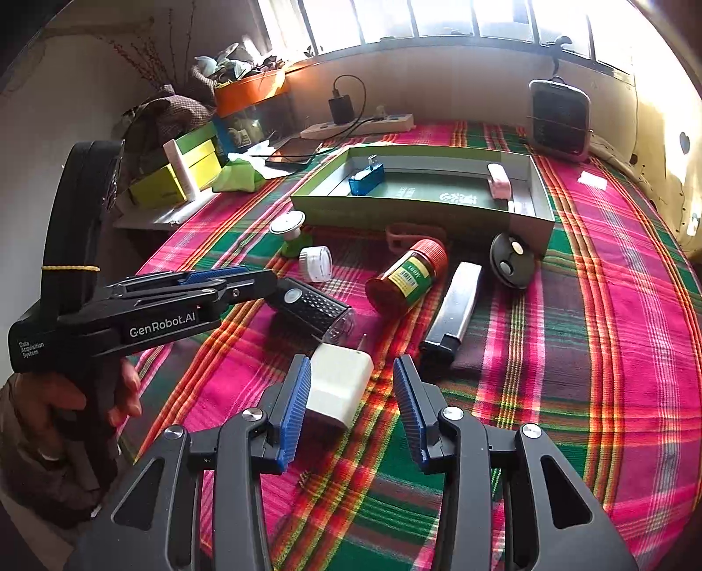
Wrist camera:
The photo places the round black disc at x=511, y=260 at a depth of 16.4 cm.
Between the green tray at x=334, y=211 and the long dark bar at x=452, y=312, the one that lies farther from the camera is the green tray.
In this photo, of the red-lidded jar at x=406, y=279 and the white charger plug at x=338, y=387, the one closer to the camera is the white charger plug.
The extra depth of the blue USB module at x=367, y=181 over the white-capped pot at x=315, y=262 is 9.3 cm.
